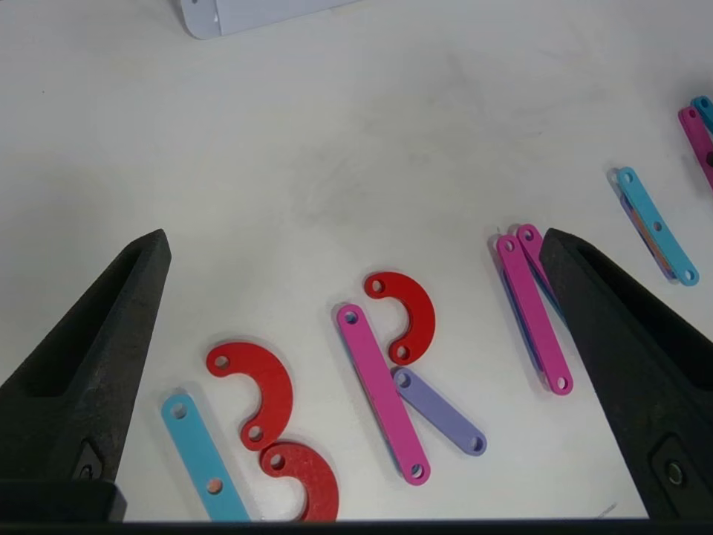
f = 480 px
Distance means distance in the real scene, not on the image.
**Question:** Between the spot at pixel (577,508) and the spot at pixel (525,473), how far is it?
**Answer:** 0.051 m

**Question:** I'd like the distance from the camera to the spot at pixel (122,119).
**Answer:** 0.321 m

**Question:** The spot at pixel (209,324) — depth?
**Answer:** 0.312 m

**Question:** Tell me the distance between the camera and the spot at pixel (525,473).
**Answer:** 0.365 m

**Question:** camera to the spot at pixel (577,508) distance pls
**Answer:** 0.373 m

